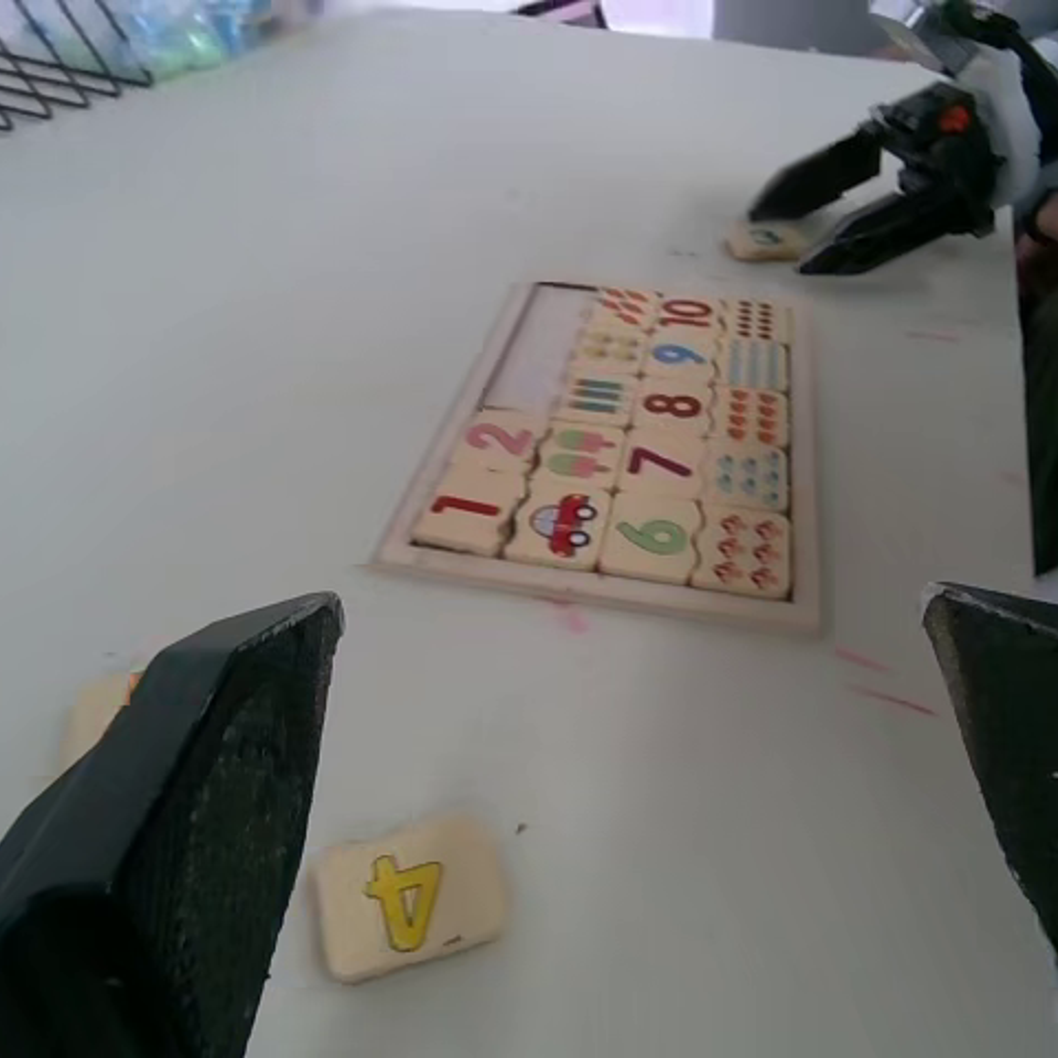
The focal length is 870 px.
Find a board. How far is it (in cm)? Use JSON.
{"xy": [624, 450], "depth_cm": 29.4}
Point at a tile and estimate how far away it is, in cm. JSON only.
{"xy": [417, 893], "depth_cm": 17.5}
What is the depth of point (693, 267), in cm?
41.3
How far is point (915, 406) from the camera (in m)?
0.329
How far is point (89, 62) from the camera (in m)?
0.620
